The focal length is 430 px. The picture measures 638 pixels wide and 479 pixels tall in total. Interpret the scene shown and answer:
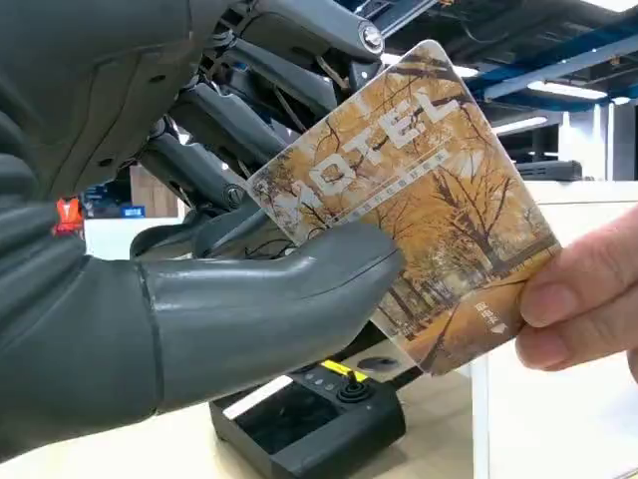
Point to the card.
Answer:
(413, 200)

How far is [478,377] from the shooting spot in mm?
283

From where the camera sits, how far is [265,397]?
1.368 feet

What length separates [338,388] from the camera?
39.9 cm

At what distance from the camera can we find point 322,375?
0.425 m

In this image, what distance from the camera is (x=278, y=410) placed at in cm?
39.1

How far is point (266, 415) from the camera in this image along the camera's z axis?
1.270ft

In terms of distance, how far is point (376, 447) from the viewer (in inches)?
14.16

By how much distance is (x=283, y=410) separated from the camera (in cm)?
38.9
